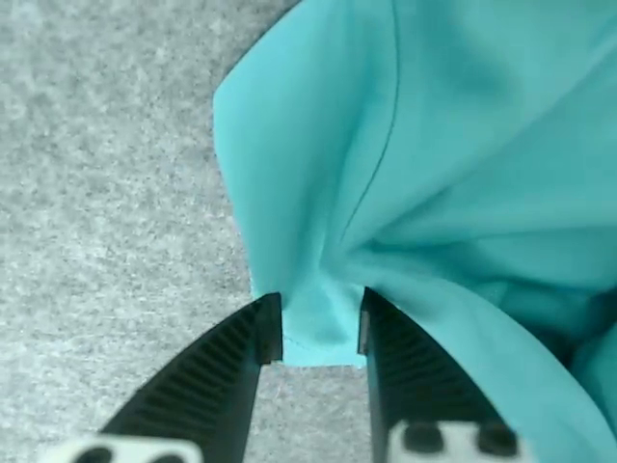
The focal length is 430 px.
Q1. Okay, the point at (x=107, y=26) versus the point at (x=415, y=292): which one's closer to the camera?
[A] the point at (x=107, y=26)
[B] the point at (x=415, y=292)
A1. [A]

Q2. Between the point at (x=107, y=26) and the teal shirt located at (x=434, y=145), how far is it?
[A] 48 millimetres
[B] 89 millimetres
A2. [B]

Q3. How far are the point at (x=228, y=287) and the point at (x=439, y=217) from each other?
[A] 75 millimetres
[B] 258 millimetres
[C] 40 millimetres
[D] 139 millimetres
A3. [A]

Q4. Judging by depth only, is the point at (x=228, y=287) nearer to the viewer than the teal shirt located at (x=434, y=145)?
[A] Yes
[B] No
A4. [B]

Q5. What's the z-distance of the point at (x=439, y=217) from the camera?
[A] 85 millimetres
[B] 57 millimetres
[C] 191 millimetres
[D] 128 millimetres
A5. [D]

